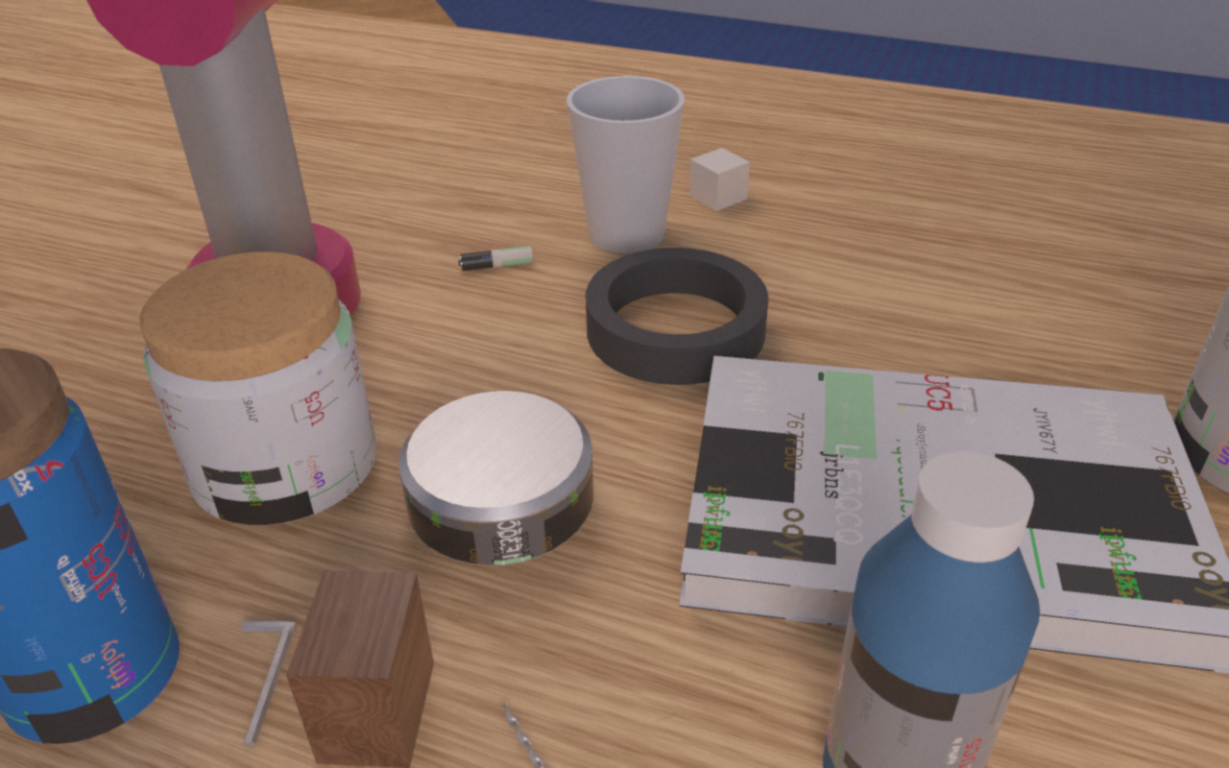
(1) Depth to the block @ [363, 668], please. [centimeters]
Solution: ~34.1 centimeters
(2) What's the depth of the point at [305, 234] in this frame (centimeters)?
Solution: ~56.8 centimeters
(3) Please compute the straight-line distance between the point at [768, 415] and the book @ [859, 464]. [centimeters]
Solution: ~5.1 centimeters
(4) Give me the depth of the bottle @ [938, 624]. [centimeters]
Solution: ~28.6 centimeters
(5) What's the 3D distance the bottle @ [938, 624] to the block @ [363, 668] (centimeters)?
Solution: ~18.3 centimeters
